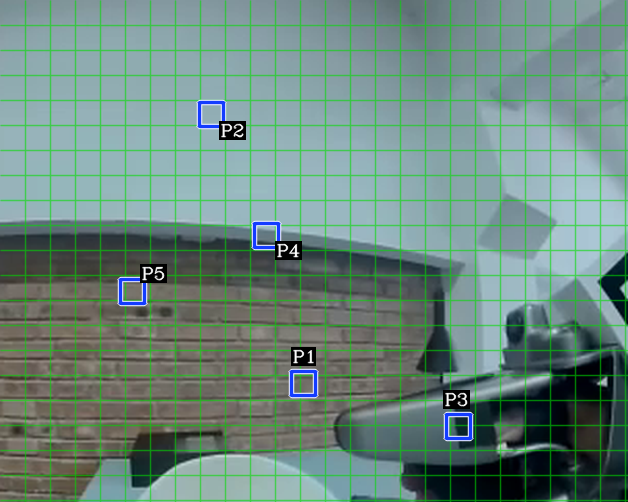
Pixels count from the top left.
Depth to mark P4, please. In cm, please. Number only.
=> 93.3
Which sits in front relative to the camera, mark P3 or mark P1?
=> mark P3
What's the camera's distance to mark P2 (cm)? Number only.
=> 94.6
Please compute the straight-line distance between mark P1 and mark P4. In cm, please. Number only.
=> 47.9
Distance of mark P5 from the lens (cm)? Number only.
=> 80.1
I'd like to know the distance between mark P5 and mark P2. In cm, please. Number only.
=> 59.1
